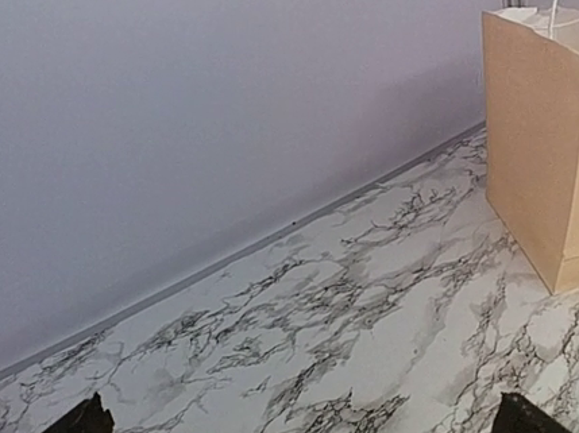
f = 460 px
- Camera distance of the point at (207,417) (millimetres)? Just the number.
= 439
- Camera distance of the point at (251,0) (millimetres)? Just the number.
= 537
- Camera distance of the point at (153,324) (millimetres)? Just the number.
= 574
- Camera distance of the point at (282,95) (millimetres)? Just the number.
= 615
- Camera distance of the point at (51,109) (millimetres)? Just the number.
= 479
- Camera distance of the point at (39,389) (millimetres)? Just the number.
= 512
